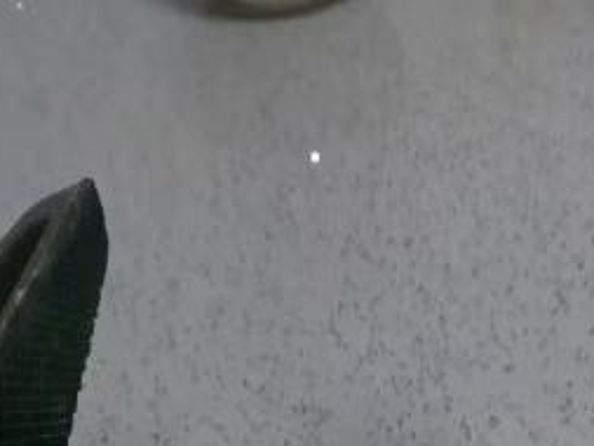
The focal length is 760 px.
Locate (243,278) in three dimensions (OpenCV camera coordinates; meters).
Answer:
(-0.026, 0.027, 0.374)

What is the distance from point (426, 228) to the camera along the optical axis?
1.270ft

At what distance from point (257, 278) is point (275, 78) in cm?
17.4

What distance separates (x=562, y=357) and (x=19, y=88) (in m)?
0.39

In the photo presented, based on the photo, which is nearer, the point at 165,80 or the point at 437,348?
the point at 437,348

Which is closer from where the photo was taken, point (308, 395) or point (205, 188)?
point (308, 395)

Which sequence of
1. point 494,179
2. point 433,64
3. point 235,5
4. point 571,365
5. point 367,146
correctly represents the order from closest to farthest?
1. point 571,365
2. point 494,179
3. point 367,146
4. point 433,64
5. point 235,5

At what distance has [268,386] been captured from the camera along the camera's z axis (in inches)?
12.89

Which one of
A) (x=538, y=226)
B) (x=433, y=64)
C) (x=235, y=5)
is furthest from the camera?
(x=235, y=5)

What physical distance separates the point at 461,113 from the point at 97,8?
0.30 m

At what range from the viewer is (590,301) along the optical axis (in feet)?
1.13

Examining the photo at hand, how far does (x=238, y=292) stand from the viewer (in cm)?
36.8

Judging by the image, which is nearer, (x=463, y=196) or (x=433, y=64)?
(x=463, y=196)

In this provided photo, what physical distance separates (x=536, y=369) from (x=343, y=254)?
4.28 inches

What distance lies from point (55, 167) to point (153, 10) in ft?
0.61

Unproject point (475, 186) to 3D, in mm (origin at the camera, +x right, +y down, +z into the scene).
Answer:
(97, -20, 406)

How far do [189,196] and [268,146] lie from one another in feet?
0.19

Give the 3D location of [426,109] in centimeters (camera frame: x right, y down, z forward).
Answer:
(7.9, -6.9, 46.0)

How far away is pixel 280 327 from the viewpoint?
13.77 inches

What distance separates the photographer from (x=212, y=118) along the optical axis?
47.3cm

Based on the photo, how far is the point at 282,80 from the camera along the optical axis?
1.624 feet

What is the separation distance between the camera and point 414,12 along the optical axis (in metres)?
0.54

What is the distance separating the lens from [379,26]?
535 mm
